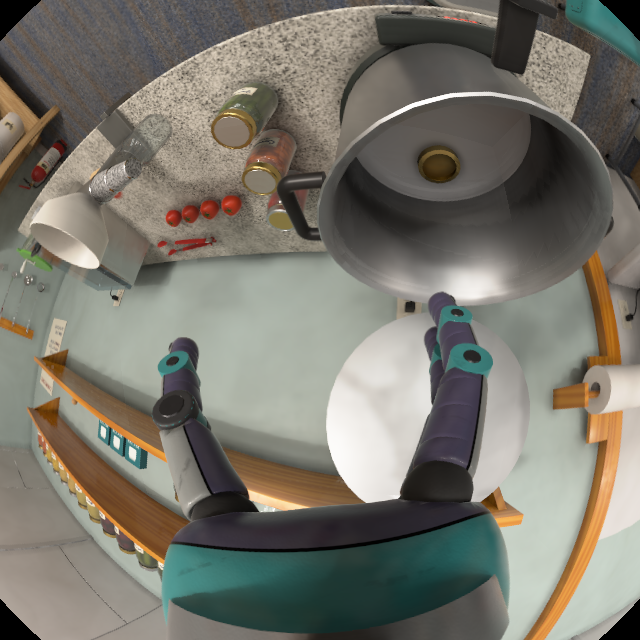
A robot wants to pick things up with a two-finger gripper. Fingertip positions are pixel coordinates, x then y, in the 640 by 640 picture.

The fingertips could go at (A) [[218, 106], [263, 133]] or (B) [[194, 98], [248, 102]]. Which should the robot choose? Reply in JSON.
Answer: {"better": "A", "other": "finger_hits_object"}

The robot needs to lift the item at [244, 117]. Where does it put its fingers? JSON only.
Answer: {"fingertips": [[216, 106], [263, 135]]}

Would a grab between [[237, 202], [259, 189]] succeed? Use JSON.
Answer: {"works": false, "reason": "finger_hits_object"}

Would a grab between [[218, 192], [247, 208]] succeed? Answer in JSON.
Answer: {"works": true}

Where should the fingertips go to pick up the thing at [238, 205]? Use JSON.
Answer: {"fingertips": [[220, 195], [245, 205]]}

